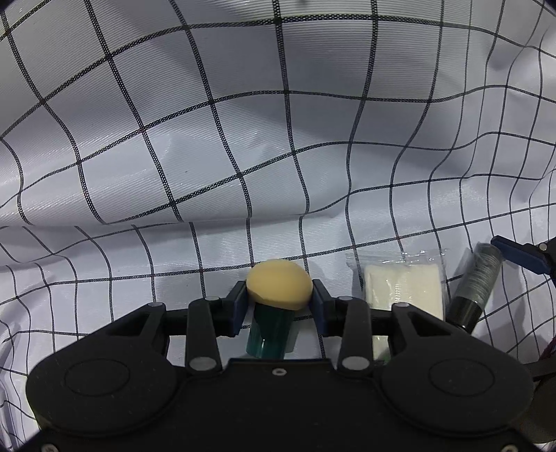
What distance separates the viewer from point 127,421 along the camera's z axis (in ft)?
0.11

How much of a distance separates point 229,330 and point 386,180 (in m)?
0.14

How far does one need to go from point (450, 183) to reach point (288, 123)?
13.6 centimetres

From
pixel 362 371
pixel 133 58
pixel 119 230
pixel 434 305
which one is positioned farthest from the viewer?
pixel 119 230

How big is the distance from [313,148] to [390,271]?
0.265 ft

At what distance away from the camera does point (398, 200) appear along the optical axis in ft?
0.55

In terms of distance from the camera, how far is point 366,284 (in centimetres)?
13.5

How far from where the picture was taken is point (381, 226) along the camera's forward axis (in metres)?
0.16

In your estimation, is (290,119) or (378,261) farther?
(378,261)

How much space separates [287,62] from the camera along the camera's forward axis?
9.3cm

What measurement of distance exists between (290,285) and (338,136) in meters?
0.09

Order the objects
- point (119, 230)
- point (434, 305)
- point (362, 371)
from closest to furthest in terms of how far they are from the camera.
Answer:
point (362, 371) → point (434, 305) → point (119, 230)

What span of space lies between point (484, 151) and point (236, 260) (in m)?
0.20

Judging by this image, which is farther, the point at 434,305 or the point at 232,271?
the point at 232,271

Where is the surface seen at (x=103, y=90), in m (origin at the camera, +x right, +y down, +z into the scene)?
(-0.078, -0.060, 0.082)

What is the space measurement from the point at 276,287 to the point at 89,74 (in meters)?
0.14

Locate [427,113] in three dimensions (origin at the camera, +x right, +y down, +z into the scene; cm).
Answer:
(8.6, -6.6, 12.3)

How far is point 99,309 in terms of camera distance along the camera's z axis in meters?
0.13

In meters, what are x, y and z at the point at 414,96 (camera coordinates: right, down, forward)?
(0.072, -0.070, 0.113)

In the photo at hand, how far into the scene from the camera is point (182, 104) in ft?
0.34

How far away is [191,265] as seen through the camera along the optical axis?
150 mm

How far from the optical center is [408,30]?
80 millimetres

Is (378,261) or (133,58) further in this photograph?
(378,261)
